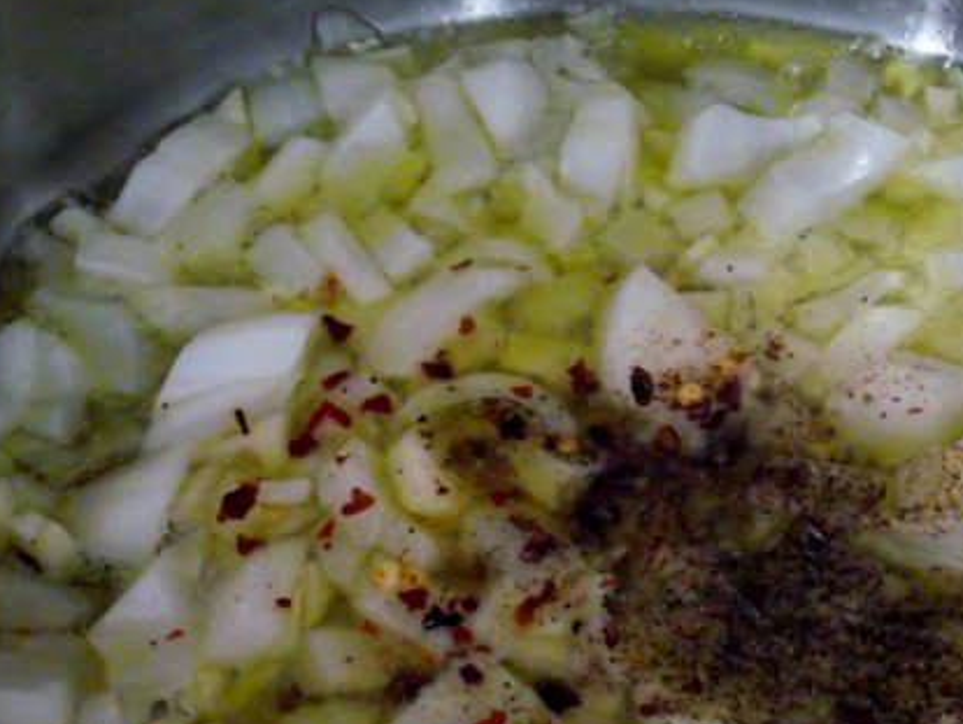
What's the camera's distance to the ground black pepper pile seen at (785, 601)?
about 36.5cm
What is the maximum extent of the chopped onion seen at (822, 178)?
about 2.4cm
